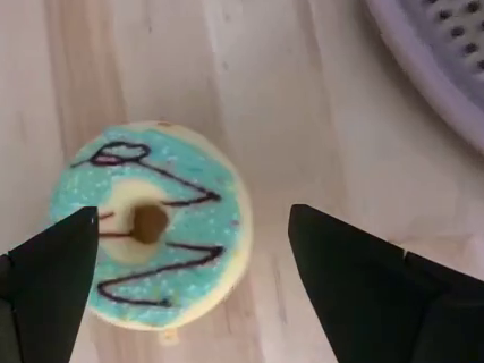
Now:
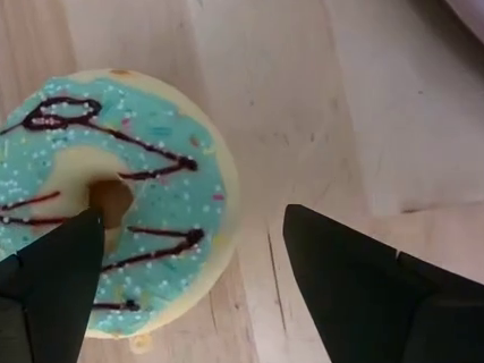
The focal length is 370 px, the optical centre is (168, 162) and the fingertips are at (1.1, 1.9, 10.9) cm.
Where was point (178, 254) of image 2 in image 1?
[203, 265]
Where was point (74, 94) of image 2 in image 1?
[130, 140]
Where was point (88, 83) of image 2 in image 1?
[142, 132]
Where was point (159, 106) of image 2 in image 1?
[194, 152]
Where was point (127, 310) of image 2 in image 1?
[162, 306]
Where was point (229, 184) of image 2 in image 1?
[244, 213]
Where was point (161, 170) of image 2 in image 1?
[194, 200]
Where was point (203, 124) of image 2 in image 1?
[227, 167]
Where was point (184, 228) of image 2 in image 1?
[209, 245]
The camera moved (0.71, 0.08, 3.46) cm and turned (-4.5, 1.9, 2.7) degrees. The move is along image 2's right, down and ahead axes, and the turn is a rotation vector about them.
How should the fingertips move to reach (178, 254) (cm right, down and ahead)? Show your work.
In image 1: (203, 265)
Lens distortion: small
Without the rotation = (203, 265) rotated by (4.5, -1.9, -2.7) degrees = (194, 233)
Parallax in y = 233 − 254 = -21 px
Pixels from centre = 233 − 162 = 71 px
Depth = (focal length × move down − pixels from centre × move ahead) / parallax = (370 × 0.08 − 71 × 3.46) / (-21) = (29.6 − 245.66) / (-21) = -216.06 / (-21) = 10.3 cm
Right of the camera = (x − centre x) × depth / focal length = (178 − 168) × 10.3 / 370 = 0.3 cm
Down from the camera = (y − centre y) × depth / focal length = (254 − 162) × 10.3 / 370 = 2.6 cm
From the fingertips = (right, down, depth) − fingertips = (0.3, 2.6, 10.3) − (1.1, 1.9, 10.9) = (-0.8, 0.7, -0.6) cm
Between the fingers? yes
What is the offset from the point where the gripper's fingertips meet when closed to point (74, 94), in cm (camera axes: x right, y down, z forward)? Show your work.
In image 1: (130, 140)
Lens distortion: small
Without the rotation = (130, 140) rotated by (4.5, -1.9, -2.7) degrees = (116, 113)
Parallax in x = 116 − 74 = 42 px
Pixels from centre = 116 − 168 = -52 px
Depth = (focal length × move right − pixels from centre × move ahead) / parallax = (370 × 0.71 − (-52) × 3.46) / 42 = (262.7 − (-179.92)) / 42 = 442.62 / 42 = 10.5 cm
Right of the camera = (x − centre x) × depth / focal length = (74 − 168) × 10.5 / 370 = -2.7 cm
Down from the camera = (y − centre y) × depth / focal length = (94 − 162) × 10.5 / 370 = -1.9 cm
From the fingertips = (right, down, depth) − fingertips = (-2.7, -1.9, 10.5) − (1.1, 1.9, 10.9) = (-3.8, -3.8, -0.4) cm
Between the fingers? no
